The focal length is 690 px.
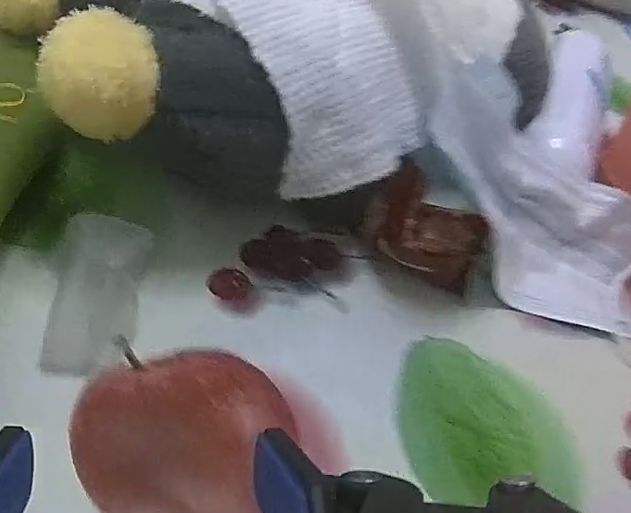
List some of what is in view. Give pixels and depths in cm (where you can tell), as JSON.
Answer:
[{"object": "pale blue face mask", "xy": [555, 248], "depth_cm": 37.2}, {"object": "grey-and-white plush penguin", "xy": [221, 109], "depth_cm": 25.1}, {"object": "white cloth", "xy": [323, 71], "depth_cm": 27.0}, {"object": "clear wrapper", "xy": [96, 294]}]

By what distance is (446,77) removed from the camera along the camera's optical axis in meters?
0.32

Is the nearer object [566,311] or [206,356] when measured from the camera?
[206,356]

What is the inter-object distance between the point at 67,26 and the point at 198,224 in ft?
0.39

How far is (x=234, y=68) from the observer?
0.25 m

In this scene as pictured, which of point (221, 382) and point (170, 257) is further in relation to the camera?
point (170, 257)

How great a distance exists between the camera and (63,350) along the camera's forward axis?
0.26m

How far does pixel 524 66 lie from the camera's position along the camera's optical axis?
0.37 metres

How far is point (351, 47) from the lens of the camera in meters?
0.29

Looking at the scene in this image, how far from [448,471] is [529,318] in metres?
0.11

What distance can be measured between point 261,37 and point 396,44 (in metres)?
0.08

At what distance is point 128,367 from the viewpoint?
0.852 feet

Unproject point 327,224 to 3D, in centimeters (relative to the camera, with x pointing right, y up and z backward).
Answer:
(0.6, 1.6, -35.0)

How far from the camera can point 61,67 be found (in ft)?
0.75

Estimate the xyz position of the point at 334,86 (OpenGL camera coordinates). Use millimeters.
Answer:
(9, 68, -274)

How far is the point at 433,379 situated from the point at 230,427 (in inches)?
3.86

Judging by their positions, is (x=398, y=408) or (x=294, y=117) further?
(x=398, y=408)

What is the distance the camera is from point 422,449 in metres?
0.28
